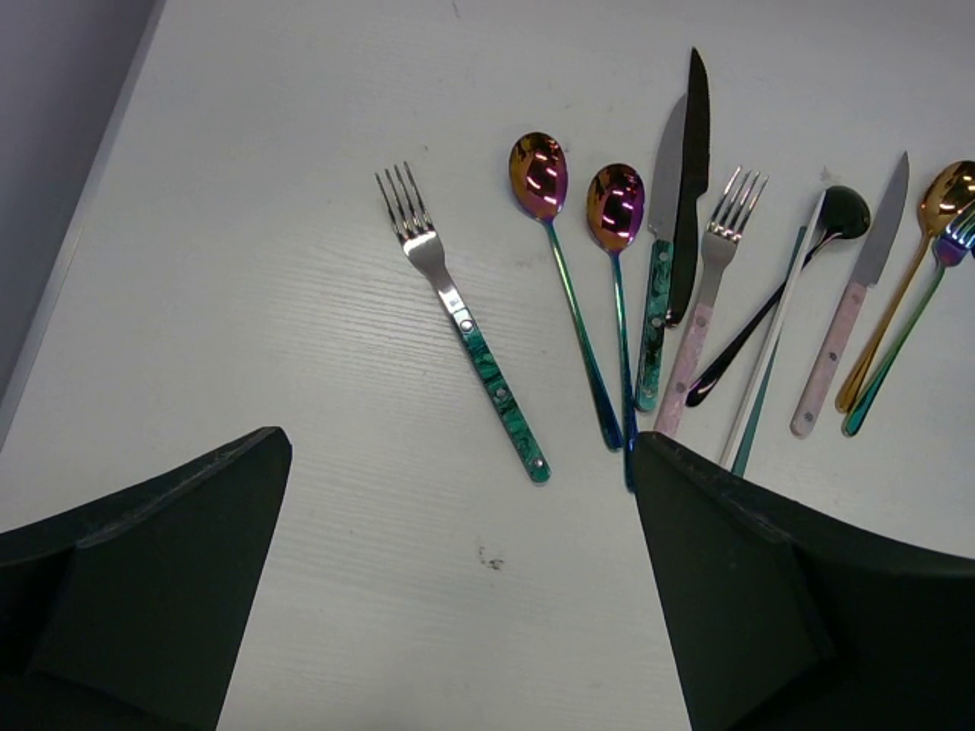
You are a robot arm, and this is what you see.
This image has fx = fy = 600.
(1) is the gold spoon at pixel [949, 194] on the gripper's right side
True or false?
Solution: true
(2) How far in the gripper's pointing direction does the pink-handled knife at pixel [869, 270] lie beyond the fingertips?
Solution: approximately 23.2 centimeters
(3) Would the black knife at pixel [695, 163] remain out ahead of the end effector after it moves 13 centimeters forward? True or false?
Solution: true
(4) Checking: how far is the black spoon at pixel [844, 217] from my camera right now?
Solution: approximately 40.0 centimeters
(5) Relative to my gripper, is the black knife at pixel [695, 163] on the left or the right?
Solution: right
